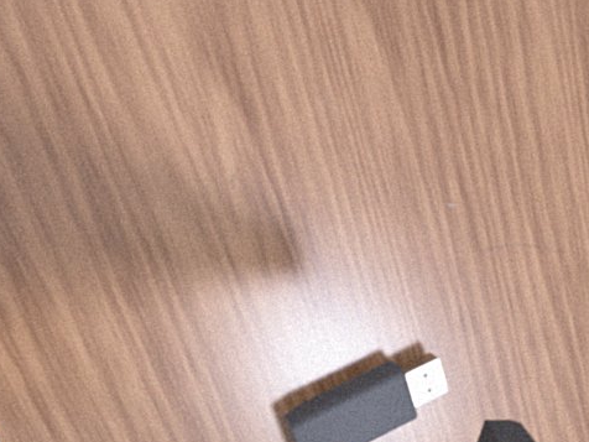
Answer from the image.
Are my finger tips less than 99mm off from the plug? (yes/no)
yes
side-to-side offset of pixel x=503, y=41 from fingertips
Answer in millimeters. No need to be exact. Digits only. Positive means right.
74
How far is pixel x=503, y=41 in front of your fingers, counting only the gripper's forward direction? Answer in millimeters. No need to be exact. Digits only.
84
